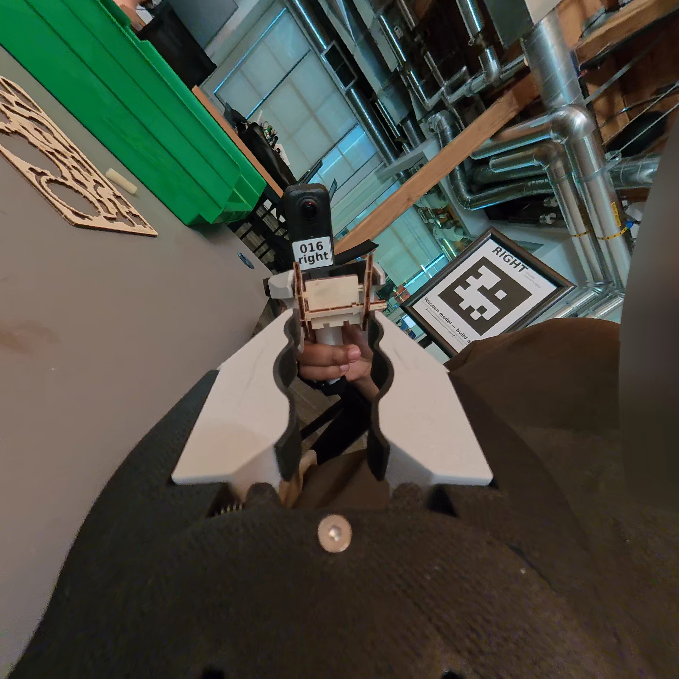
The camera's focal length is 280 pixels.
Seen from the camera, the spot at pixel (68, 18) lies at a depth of 27.1 centimetres.
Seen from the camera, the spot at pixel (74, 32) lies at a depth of 27.6 centimetres.
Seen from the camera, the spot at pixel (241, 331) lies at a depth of 30.2 centimetres.
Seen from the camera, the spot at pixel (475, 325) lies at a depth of 70.2 centimetres.
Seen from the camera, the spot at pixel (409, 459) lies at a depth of 6.7 centimetres.
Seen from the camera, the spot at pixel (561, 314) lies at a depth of 266.5 centimetres.
